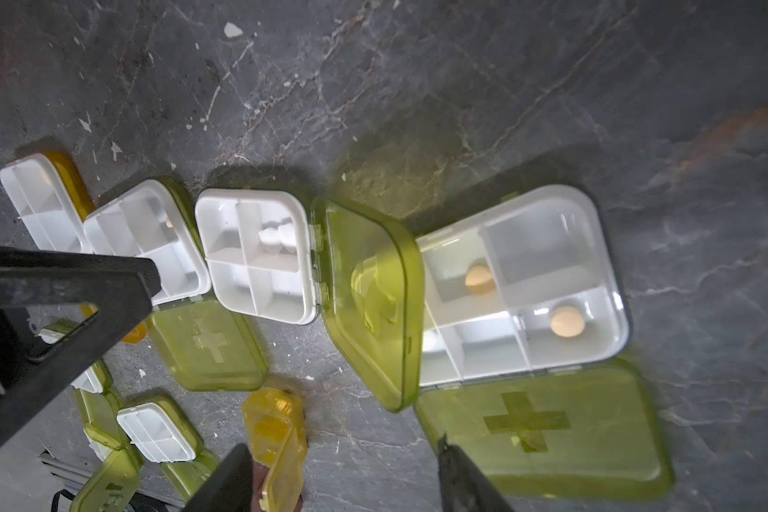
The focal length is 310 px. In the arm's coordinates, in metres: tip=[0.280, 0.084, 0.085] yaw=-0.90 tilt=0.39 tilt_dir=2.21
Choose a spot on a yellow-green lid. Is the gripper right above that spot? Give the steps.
Yellow-green lid: pixel (558, 435)
Where the gripper would land: (413, 316)
Error right in the image ≈ 0.076 m
Error up in the image ≈ -0.042 m
Image right, in the arm's axes = (cos(yaw), sin(yaw)) = (cos(-0.90), sin(-0.90)) = (0.622, -0.783)
Image up, in the arm's axes = (-sin(yaw), cos(yaw)) = (0.783, 0.622)
Move = error right * image right + error up * image up = 0.076 * (0.622, -0.783) + (-0.042) * (0.783, 0.622) = (0.014, -0.086) m
New position = tip + move = (0.280, 0.084) + (0.014, -0.086) = (0.294, -0.002) m
Length of the move = sqrt(0.014^2 + (-0.086)^2) = 0.087 m
Lined up (within 0.02 m)? 0.087 >= 0.02, so no
